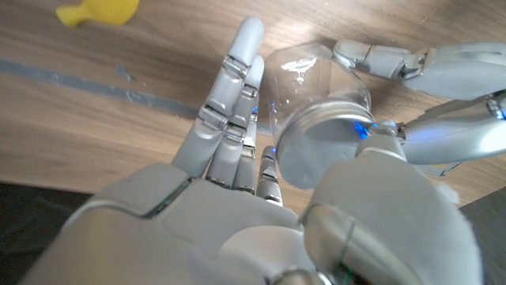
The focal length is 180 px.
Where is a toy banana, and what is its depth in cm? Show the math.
Position in the image: (99, 10)
Edge pixels: (55, 13), (135, 12)
Size in the image = √((135 - 55)² + (13 - 12)²) = 80 px
True size ≈ 8.3 cm
Distance = focal length × true size / size in the image = 180 × 8.3 / 80 = 18.7 cm
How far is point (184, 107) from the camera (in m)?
0.239
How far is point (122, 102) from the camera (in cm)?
23.7
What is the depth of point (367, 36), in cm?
19.0
